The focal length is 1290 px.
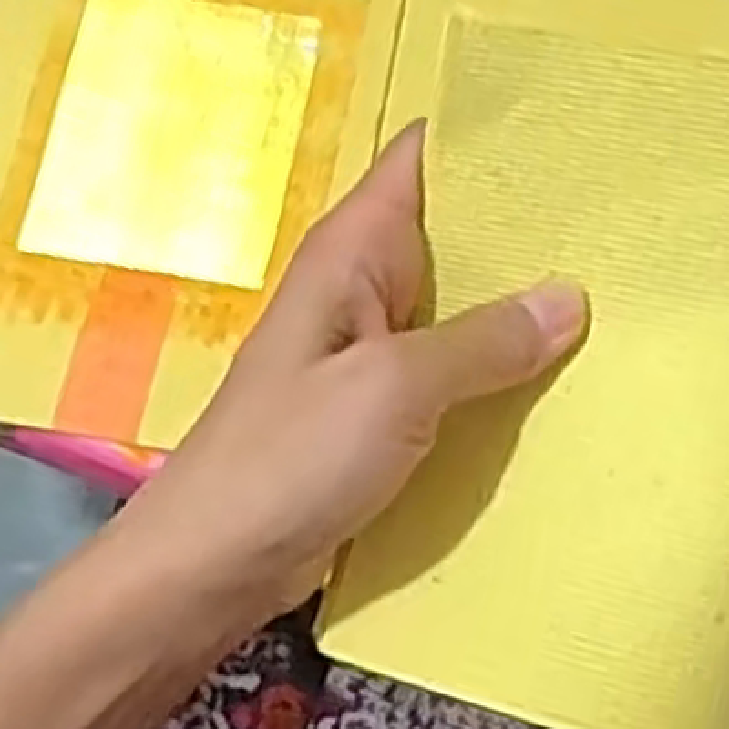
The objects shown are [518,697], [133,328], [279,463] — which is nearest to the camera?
[279,463]

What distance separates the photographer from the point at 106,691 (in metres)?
0.30

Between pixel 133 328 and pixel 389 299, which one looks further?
pixel 133 328

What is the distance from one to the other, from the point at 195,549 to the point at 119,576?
0.02m

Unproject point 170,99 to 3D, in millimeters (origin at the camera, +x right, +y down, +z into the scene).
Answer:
(-72, -98, 478)

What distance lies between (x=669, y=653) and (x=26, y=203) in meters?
0.29

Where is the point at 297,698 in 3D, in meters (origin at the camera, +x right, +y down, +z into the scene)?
(-0.030, 0.158, 0.638)

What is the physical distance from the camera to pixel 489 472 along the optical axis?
31.5 cm

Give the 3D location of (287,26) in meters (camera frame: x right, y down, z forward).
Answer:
(-0.030, -0.128, 0.484)

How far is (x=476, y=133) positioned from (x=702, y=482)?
98 mm

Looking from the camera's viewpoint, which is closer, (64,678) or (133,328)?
(64,678)

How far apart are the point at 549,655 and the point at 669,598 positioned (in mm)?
31

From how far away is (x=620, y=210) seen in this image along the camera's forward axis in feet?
1.00

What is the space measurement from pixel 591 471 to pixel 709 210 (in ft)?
0.22

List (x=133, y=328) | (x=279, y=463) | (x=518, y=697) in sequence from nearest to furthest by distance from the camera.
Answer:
(x=279, y=463)
(x=518, y=697)
(x=133, y=328)

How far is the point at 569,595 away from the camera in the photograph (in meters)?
0.30

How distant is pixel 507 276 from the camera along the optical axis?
0.32 meters

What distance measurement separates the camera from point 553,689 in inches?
11.91

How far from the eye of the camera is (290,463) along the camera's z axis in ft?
0.91

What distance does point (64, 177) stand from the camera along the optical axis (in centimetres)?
47.6

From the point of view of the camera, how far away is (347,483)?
0.28m

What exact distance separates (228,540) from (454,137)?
10.8cm

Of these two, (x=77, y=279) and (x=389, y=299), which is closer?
(x=389, y=299)
